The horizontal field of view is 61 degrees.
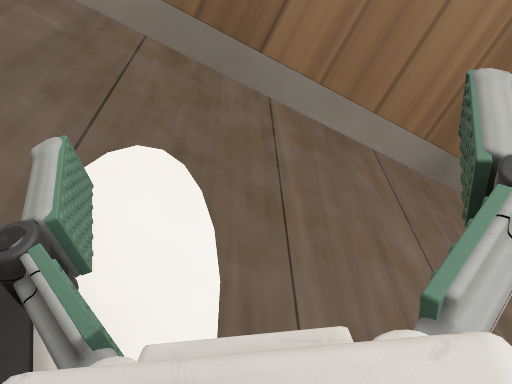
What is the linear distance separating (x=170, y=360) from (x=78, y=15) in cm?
52.3

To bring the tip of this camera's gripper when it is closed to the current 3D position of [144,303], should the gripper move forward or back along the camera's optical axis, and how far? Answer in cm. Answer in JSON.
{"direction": "forward", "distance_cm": 8.3}

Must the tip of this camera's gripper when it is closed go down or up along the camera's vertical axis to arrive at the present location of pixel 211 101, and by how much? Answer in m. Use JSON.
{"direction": "up", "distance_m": 0.083}

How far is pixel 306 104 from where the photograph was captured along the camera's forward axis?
6.785ft

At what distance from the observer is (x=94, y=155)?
32.1cm

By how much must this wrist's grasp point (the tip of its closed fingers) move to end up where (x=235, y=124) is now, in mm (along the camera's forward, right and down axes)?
(325, -25, -54)

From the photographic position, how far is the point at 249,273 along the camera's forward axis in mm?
307

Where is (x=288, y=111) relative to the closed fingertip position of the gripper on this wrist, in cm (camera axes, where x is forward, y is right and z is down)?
(44.1, 4.3, -9.0)

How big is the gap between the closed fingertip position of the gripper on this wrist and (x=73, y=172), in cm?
6.8

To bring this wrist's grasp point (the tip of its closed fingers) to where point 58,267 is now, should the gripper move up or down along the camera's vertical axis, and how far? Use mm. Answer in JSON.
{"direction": "down", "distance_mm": 40}

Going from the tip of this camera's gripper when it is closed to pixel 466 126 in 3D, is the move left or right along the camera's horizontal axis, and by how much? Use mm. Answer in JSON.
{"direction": "right", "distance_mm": 60}

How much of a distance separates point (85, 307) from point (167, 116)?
13.56 inches

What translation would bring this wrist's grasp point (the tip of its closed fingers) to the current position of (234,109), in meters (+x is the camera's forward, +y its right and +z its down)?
(0.355, -0.028, -0.076)

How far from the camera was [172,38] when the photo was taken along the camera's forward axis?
73.71 inches

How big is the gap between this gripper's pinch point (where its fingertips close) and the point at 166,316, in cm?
13.4

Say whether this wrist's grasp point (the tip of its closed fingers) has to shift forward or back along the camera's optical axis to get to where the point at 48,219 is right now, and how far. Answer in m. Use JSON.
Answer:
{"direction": "back", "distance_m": 0.037}

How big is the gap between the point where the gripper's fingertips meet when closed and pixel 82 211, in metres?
0.067

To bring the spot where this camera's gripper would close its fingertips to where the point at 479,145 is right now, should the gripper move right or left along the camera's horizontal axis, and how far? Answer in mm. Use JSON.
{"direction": "right", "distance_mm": 55}

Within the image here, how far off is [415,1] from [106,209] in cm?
65.1

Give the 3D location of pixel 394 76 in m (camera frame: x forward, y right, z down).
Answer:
(0.770, 0.247, -0.206)
